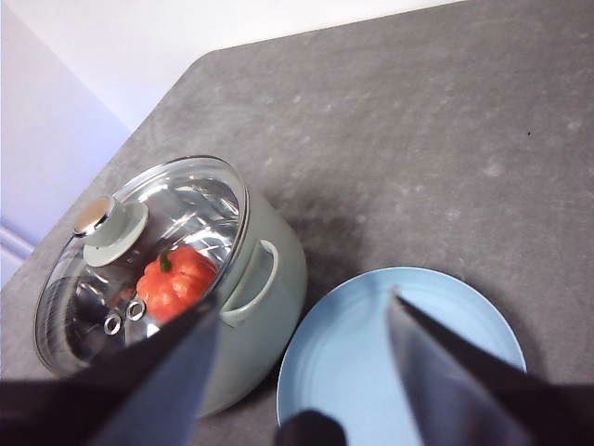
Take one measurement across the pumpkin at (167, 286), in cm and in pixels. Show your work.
Actual size ≈ 7.1 cm
Opposite edges: (145, 303), (206, 258)
Size in the image = √((206 - 145)² + (303 - 258)²) = 76 px
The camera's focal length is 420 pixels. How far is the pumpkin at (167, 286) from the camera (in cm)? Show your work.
Depth = focal length · actual size / size in the image = 420 · 7.1 / 76 = 39.2 cm
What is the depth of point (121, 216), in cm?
36.5
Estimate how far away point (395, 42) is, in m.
0.66
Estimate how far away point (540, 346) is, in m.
0.32
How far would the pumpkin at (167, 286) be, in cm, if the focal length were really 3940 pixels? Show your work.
Depth = focal length · actual size / size in the image = 3940 · 7.1 / 76 = 368.1 cm
